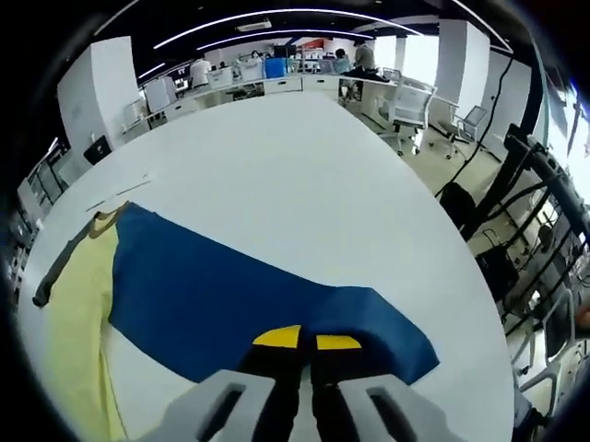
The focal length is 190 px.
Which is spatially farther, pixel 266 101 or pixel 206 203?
pixel 266 101

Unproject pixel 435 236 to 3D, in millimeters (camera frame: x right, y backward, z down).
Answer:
(144, -178, -1)

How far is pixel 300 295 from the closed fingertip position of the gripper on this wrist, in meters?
0.024

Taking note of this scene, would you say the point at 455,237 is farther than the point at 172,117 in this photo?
No

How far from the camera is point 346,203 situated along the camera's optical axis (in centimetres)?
21.1

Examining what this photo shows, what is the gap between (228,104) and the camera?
0.649 m

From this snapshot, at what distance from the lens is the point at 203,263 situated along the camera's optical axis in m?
0.164

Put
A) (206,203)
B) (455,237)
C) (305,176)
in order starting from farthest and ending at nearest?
(305,176) → (206,203) → (455,237)

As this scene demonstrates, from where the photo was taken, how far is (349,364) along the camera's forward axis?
70mm

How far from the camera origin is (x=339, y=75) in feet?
5.158

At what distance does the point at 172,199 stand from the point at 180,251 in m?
0.118

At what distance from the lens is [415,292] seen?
142 mm

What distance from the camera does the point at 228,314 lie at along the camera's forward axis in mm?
134

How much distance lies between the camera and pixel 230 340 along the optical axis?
0.396 ft

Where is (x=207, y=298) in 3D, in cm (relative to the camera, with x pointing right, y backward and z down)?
(-8.0, -14.2, 5.2)

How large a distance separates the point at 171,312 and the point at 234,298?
0.210 ft

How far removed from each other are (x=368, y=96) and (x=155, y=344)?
3.462 metres

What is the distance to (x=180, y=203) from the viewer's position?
22.9 centimetres

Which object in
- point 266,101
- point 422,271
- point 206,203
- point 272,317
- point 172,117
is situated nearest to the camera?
point 272,317

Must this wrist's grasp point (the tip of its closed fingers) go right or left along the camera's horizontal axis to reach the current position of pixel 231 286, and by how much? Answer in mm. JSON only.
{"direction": "left", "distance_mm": 71}

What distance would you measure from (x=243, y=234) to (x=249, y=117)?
444 mm

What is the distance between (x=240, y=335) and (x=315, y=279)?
0.075 m

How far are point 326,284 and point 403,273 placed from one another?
7.0 centimetres

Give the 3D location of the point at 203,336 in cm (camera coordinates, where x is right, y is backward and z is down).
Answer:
(-7.7, -12.1, 7.7)

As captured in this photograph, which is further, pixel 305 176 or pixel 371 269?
pixel 305 176

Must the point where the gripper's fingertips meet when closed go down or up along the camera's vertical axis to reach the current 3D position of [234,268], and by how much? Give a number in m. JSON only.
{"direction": "up", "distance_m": 0.028}

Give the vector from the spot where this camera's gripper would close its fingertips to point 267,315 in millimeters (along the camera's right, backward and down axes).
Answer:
(-37, -4, 2)
